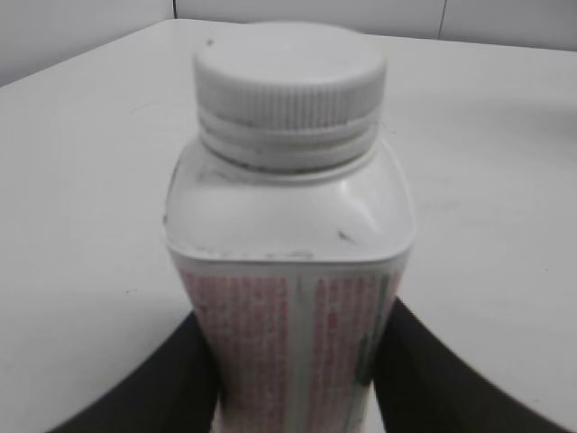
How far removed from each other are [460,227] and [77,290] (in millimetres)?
203

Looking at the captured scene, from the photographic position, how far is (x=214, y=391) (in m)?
0.105

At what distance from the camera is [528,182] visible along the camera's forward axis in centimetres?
29.3

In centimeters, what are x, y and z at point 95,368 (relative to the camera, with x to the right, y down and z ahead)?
(-7.6, 6.5, 17.6)

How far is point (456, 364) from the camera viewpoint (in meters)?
0.085

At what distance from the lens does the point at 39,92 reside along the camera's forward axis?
0.447 metres

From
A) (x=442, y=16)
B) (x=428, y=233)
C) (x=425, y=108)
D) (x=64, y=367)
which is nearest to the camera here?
(x=64, y=367)

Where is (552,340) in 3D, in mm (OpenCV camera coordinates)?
(108, 57, 184)

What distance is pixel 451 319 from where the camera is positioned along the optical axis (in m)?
0.195

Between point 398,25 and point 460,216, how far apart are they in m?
0.468

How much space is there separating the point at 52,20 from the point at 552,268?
1.842 feet

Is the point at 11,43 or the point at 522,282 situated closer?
the point at 522,282

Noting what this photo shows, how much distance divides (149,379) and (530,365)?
0.154m

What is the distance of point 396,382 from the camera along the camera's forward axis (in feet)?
0.322

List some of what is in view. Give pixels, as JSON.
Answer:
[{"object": "cap", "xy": [289, 76]}]

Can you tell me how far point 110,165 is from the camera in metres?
0.316

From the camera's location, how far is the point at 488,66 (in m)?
0.509

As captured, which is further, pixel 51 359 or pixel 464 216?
pixel 464 216
